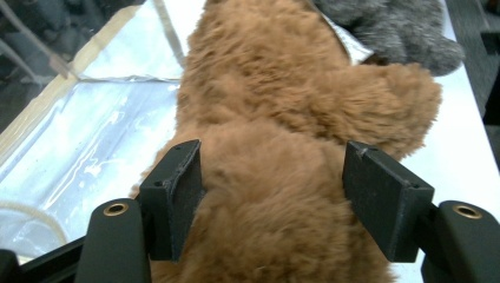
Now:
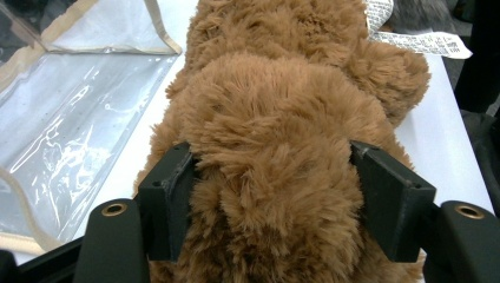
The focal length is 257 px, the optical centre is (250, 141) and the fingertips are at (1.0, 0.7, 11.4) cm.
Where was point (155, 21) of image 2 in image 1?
[176, 54]
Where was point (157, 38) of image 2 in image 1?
[178, 68]
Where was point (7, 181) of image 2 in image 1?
[42, 219]
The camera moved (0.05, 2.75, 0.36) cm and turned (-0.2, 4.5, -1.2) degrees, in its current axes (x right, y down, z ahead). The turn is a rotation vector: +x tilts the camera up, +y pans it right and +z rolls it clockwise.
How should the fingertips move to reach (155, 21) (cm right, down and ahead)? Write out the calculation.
Match in image 1: (176, 54)
Lens distortion: small
With the camera's turn undone = (176, 54) rotated by (0.2, -4.5, 1.2) degrees = (155, 49)
Shift in y = 49 - 21 = 28 px
Pixels from centre = 49 - 141 = -92 px
Depth = (focal length · move down - pixels from centre · move ahead) / shift = (257 · 2.75 - (-92) · 0.36) / 28 = (706.75 - (-33.12)) / 28 = 739.87 / 28 = 26.4 cm
Right of the camera ≈ -9.9 cm
Down from the camera ≈ -12.4 cm
From the fingertips = (right, down, depth) - fingertips = (-9.9, -12.4, 26.4) - (1.0, 0.7, 11.4) = (-10.9, -13.1, 15.0) cm
Between the fingers? no
